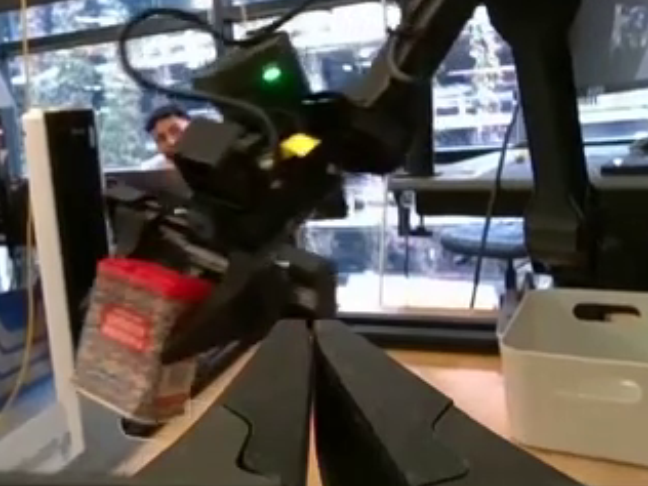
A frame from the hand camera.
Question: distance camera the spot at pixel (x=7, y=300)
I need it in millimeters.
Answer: Roughly 2833 mm.

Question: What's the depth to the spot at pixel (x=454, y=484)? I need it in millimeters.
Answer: 60 mm.

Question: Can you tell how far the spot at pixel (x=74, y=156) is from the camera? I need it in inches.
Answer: The depth is 55.3 in.

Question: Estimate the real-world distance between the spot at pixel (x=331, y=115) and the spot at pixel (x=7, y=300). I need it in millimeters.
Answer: Straight line: 2775 mm.

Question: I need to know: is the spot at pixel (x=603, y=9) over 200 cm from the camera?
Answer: no

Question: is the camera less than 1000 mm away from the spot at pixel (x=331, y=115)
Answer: yes

